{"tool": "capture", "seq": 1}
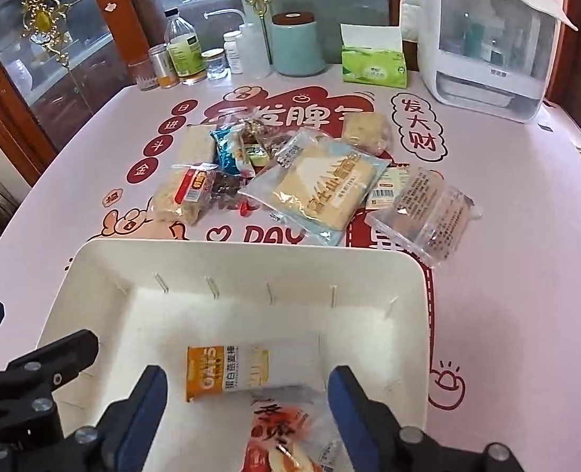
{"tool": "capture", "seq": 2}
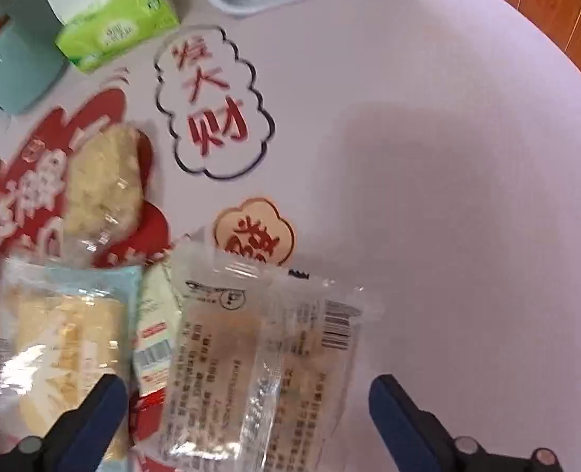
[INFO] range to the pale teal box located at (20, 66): 10.0 inches
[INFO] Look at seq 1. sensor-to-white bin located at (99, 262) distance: 11.3 inches
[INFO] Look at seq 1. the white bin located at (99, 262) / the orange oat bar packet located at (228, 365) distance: 6.7 inches
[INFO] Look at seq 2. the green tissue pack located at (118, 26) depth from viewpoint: 10.2 inches
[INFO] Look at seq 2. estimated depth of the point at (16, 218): 9.3 inches
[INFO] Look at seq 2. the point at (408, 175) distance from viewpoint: 7.5 inches
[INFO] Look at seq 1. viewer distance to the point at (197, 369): 10.1 inches
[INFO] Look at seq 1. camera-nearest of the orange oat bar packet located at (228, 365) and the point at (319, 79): the orange oat bar packet located at (228, 365)
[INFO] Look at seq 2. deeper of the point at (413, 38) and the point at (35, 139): the point at (35, 139)
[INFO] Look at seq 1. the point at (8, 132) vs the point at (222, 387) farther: the point at (8, 132)
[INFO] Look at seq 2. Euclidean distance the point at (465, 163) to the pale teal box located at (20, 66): 18.7 inches
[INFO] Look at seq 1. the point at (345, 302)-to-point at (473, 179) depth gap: 4.5 inches
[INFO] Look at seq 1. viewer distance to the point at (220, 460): 8.5 inches
